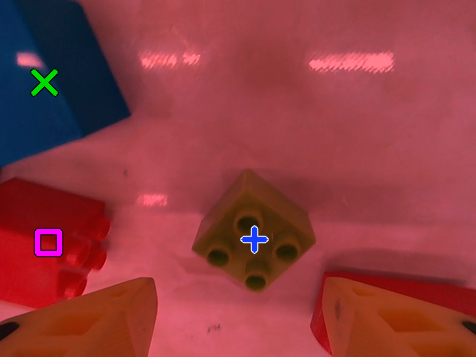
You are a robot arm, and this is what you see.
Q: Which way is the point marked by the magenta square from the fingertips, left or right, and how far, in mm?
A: left: 62
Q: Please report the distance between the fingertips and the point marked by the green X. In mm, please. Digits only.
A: 80
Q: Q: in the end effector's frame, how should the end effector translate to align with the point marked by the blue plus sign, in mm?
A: right: 5, then up: 10
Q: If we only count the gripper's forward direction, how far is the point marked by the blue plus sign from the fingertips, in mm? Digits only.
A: 14
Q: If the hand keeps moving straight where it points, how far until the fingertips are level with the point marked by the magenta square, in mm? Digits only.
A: 8
